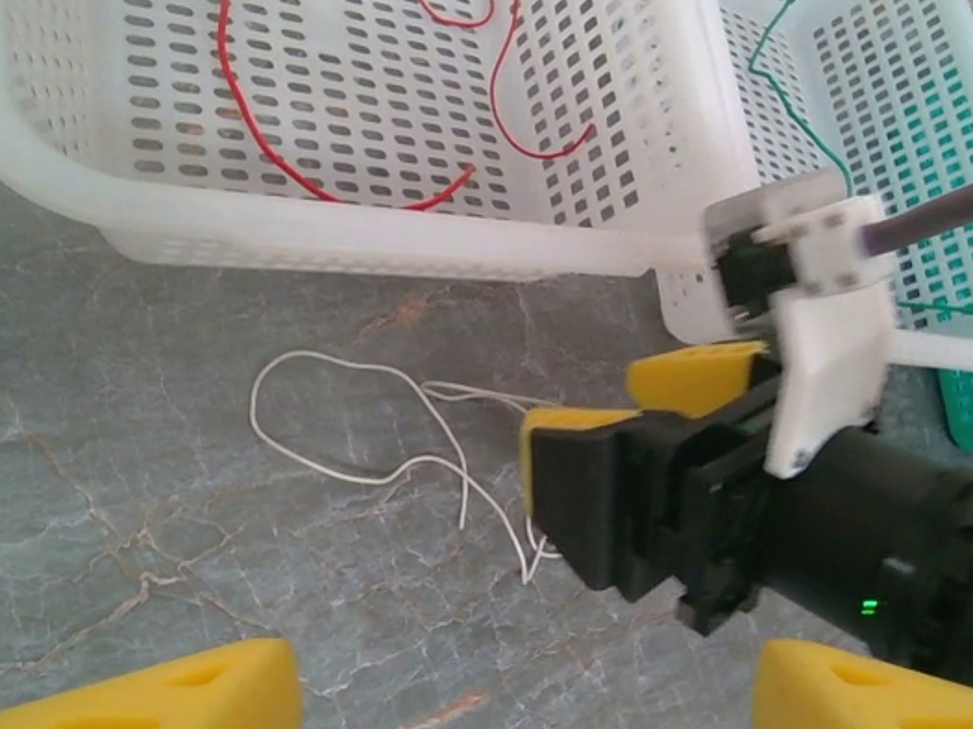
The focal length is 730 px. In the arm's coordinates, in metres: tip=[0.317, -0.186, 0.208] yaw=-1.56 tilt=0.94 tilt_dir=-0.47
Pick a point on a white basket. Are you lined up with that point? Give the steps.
White basket: pixel (78, 78)
Spot straight below the gripper: (231, 669)
Offset right in the picture ≈ -0.082 m
Offset up in the picture ≈ 0.197 m
Picture right, in the arm's axes = (cos(yaw), sin(yaw)) = (cos(-1.56), sin(-1.56)) = (0.011, -1.000)
Picture up, in the arm's axes = (-sin(yaw), cos(yaw)) = (1.000, 0.011)
Move = offset right × picture right + offset up × picture up = -0.082 × (0.011, -1.000) + 0.197 × (1.000, 0.011) = (0.196, 0.084) m
Goal = tip + move = (0.317, -0.186) + (0.196, 0.084) = (0.513, -0.102) m
Length of the move = √(0.196² + 0.084²) = 0.213 m
Lined up (within 0.02 m)? 0.213 ≥ 0.02, so no
